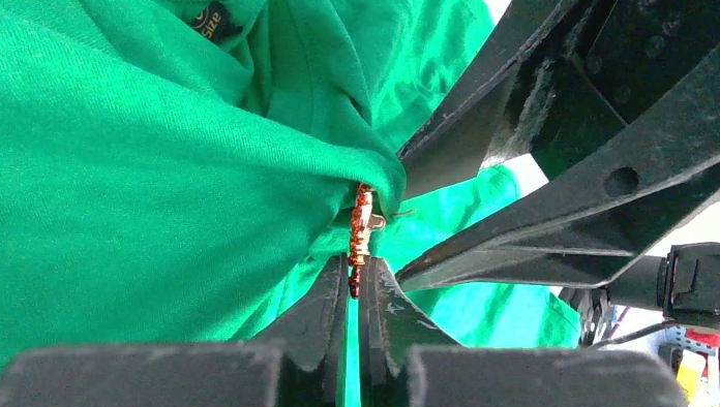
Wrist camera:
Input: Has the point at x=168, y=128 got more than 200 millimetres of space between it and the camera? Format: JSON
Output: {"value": false}
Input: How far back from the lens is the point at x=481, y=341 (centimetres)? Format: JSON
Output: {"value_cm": 32.1}
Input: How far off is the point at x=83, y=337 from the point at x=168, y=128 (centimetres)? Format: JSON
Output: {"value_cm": 7.1}
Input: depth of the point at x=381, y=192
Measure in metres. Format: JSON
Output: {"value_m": 0.149}
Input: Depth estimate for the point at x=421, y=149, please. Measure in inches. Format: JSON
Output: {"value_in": 6.3}
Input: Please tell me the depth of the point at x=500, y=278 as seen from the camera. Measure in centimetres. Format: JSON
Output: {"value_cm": 16.0}
